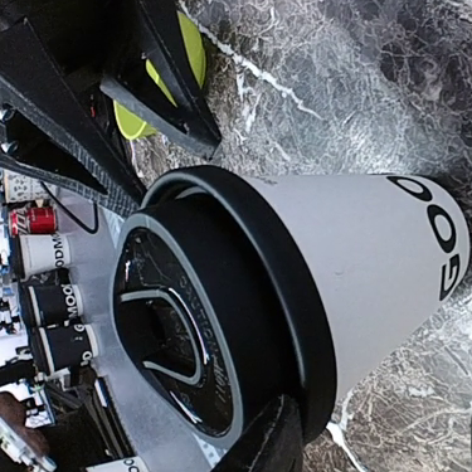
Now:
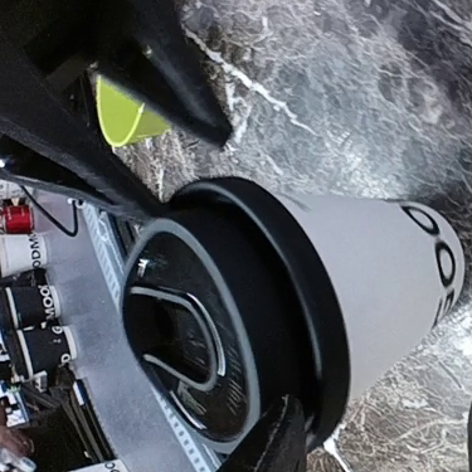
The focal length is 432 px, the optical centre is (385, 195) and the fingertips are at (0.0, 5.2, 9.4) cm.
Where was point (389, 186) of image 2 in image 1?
[392, 166]
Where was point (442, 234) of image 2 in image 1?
[435, 199]
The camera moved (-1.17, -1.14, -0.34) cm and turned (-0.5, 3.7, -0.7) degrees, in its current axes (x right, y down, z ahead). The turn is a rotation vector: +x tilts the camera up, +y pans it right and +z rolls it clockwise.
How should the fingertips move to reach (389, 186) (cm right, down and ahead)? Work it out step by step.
Same point in image 1: (392, 166)
Lens distortion: small
Without the rotation = (392, 166) rotated by (0.5, -3.7, 0.7) degrees = (364, 162)
Disparity in x = 364 − 389 = -25 px
Pixels from centre = 364 − 385 = -21 px
Depth = (focal length × move right − pixels from centre × move ahead) / disparity = (432 × (-1.17) − (-21) × (-0.34)) / (-25) = (-505.44 − 7.14) / (-25) = -512.58 / (-25) = 20.5 cm
Right of the camera = (x − centre x) × depth / focal length = (389 − 385) × 20.5 / 432 = 0.2 cm
Down from the camera = (y − centre y) × depth / focal length = (186 − 195) × 20.5 / 432 = -0.4 cm
From the fingertips = (right, down, depth) − fingertips = (0.2, -0.4, 20.5) − (0.0, 5.2, 9.4) = (0.2, -5.6, 11.1) cm
Is that point where the fingertips would close? no
